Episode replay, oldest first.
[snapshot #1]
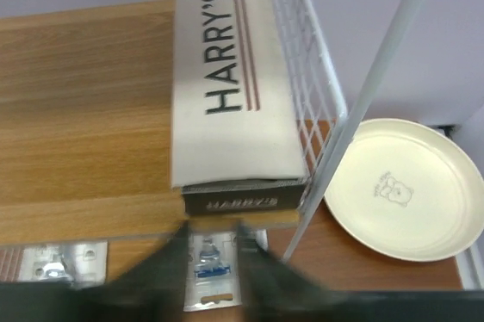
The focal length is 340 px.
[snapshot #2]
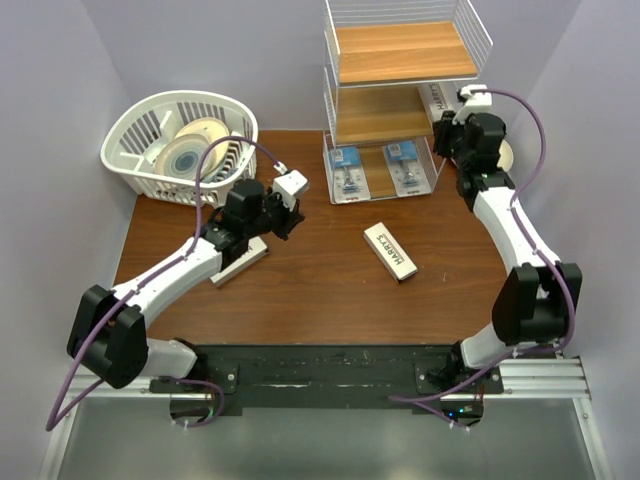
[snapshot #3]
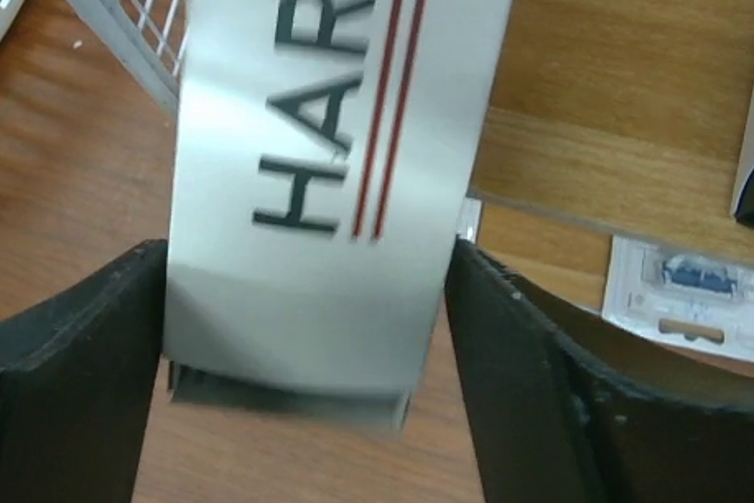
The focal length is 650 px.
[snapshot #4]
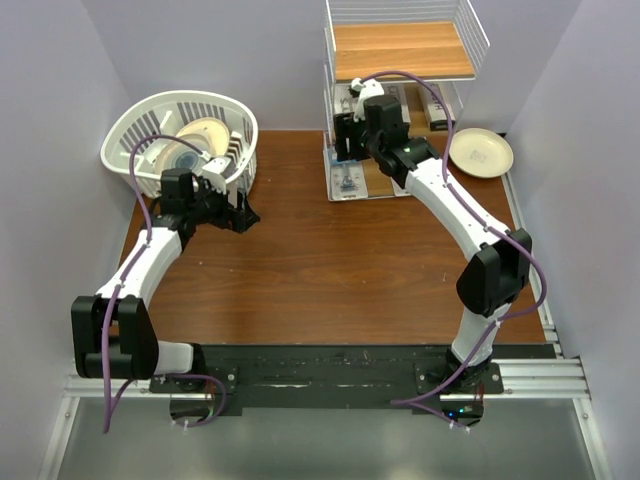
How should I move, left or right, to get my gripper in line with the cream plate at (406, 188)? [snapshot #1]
right
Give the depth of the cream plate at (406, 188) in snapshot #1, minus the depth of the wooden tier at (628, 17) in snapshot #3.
0.274m
